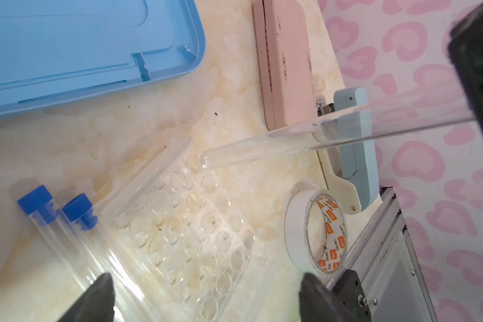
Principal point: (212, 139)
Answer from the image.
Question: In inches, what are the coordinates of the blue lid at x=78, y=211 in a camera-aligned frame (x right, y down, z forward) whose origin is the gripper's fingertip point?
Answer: (-3.1, -0.4, 2.6)

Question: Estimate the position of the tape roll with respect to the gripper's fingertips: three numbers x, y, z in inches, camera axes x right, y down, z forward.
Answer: (4.9, 0.3, 7.6)

